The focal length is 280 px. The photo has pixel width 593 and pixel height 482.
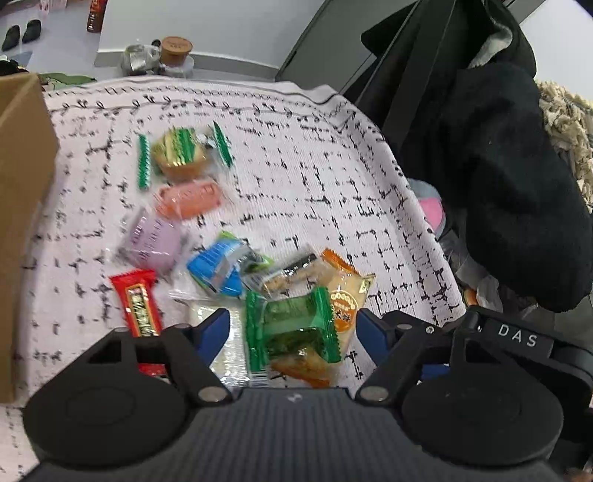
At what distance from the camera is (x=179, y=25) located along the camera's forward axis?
79.8 cm

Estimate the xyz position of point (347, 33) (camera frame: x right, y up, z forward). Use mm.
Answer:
(213, 851, 841)

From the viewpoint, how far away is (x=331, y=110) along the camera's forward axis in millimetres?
375

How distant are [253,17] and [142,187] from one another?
118.3cm

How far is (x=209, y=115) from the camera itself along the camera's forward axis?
25.4cm

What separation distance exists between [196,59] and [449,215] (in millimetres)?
1210

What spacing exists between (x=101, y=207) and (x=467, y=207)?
1.356 feet

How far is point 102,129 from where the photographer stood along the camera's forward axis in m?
0.196

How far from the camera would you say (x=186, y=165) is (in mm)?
203

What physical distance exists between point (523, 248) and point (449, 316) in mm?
153

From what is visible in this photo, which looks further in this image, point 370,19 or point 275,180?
point 370,19

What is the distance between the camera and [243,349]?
0.162 meters

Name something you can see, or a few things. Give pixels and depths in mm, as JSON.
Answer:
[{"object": "patterned cloth", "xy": [297, 178], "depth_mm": 278}, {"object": "red bar", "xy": [139, 304], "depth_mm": 151}, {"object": "green-wrapped snack", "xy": [293, 330], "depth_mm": 155}, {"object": "orange packet", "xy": [347, 297], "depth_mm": 202}]

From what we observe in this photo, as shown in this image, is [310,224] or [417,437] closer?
[417,437]

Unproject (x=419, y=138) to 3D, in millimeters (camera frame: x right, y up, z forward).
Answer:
(158, 136, 302)

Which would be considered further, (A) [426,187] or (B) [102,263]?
(A) [426,187]

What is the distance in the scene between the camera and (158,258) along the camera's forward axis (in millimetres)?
163

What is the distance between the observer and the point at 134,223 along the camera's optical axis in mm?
166
